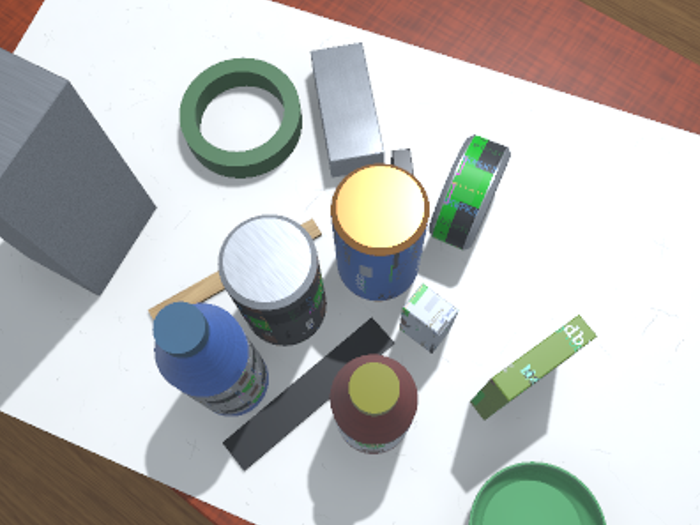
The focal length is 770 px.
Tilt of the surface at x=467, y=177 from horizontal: 11°
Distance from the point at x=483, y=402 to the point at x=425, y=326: 6.8 cm
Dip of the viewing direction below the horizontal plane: 72°
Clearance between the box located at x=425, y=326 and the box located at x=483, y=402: 4.6 cm
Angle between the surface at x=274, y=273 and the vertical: 90°
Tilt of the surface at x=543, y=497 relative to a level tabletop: 0°
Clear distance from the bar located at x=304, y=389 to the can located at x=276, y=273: 1.9 cm
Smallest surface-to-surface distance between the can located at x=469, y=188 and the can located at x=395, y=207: 0.8 cm
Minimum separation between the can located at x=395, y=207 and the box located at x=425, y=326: 1.5 cm
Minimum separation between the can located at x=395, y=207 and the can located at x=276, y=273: 1.6 cm
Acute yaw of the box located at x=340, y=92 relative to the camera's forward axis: 6°
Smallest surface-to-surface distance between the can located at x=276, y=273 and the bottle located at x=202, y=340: 1.0 cm
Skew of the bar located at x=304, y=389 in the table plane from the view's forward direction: 53°
